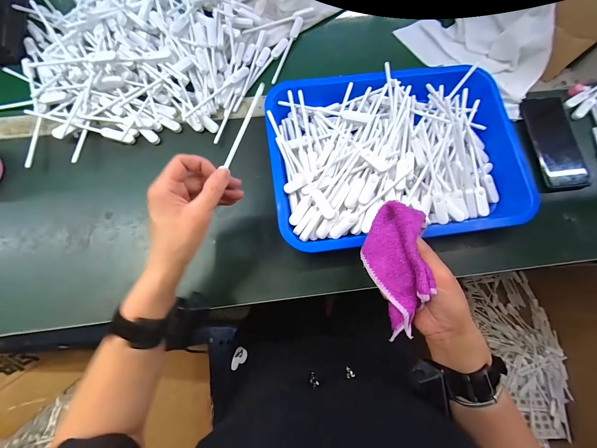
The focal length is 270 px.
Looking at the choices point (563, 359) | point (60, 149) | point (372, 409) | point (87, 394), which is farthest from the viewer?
point (563, 359)

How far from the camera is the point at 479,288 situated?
943 mm

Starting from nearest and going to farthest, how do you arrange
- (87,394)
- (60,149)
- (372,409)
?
(87,394), (372,409), (60,149)

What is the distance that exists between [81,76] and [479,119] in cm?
63.0

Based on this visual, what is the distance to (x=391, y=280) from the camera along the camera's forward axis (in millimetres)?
291

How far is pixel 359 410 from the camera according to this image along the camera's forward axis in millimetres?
379

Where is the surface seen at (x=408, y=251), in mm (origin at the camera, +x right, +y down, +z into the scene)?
(118, 30, 288)

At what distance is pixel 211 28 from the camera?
0.446 metres

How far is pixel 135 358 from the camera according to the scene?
0.957ft

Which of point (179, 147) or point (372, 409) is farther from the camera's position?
point (179, 147)

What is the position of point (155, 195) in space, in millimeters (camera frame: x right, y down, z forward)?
(-144, -28, 271)

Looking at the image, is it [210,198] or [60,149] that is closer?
[210,198]

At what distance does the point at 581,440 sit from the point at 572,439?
0.90 inches

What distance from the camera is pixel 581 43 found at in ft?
1.426

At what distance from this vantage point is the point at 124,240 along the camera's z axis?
15.69 inches

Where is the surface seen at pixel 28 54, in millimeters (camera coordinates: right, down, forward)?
(-460, -288, 457)

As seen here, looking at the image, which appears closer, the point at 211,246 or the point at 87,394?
the point at 87,394

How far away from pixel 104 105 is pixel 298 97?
1.017ft

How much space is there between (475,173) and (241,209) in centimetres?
36.3

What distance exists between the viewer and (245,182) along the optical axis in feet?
1.398

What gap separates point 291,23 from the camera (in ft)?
1.624

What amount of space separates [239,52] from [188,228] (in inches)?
14.12

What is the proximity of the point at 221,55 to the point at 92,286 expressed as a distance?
1.369 ft
